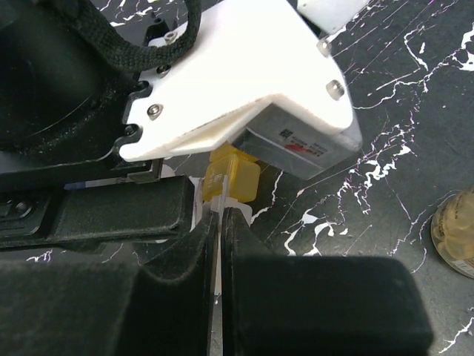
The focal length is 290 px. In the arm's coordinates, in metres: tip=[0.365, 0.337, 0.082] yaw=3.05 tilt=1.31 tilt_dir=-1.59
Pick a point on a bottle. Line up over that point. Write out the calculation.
Bottle: pixel (453, 219)
Spot straight below the gripper: (221, 213)
Gap right in the picture ≈ 0.115 m
Gap up in the picture ≈ -0.006 m
Picture right, in the arm's axes = (cos(yaw), sin(yaw)) = (cos(3.05), sin(3.05)) = (-0.996, 0.091)
Picture up, in the arm's axes = (-sin(yaw), cos(yaw)) = (-0.091, -0.996)
Move = gap right × picture right + gap up × picture up = 0.115 × (-0.996, 0.091) + (-0.006) × (-0.091, -0.996) = (-0.114, 0.016) m
Target = tip + move = (0.365, 0.337) + (-0.114, 0.016) = (0.251, 0.353) m
Distance to move = √((-0.114)² + 0.016²) = 0.115 m
Lined up to begin with (within 0.02 m)? 0.115 ≥ 0.02, so no
